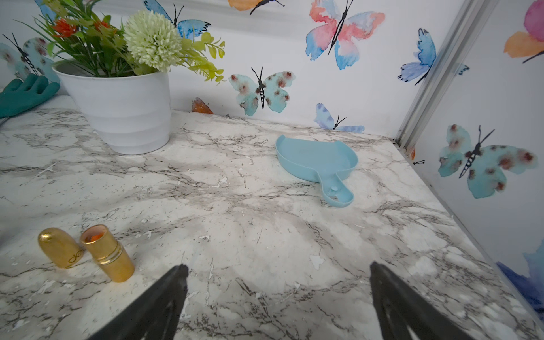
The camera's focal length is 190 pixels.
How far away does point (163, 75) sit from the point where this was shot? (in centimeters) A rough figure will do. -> The camera is 27 centimeters from point (163, 75).
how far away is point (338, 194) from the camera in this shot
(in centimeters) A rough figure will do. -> I'd say 23 centimeters.
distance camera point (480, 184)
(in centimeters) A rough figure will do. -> 32 centimeters or so.
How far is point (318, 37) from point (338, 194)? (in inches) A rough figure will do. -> ~13 inches
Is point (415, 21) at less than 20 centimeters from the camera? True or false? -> False
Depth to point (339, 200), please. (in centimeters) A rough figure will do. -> Looks like 23 centimeters.
